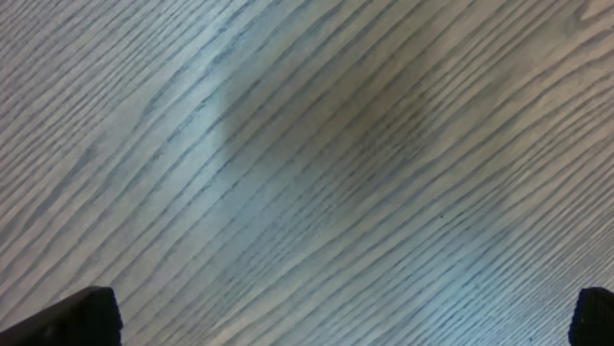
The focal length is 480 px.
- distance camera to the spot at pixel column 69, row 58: 24.7 centimetres
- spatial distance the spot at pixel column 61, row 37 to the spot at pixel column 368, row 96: 16.0 centimetres
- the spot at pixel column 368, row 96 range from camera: 25.4 centimetres
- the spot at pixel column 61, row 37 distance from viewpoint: 24.4 centimetres
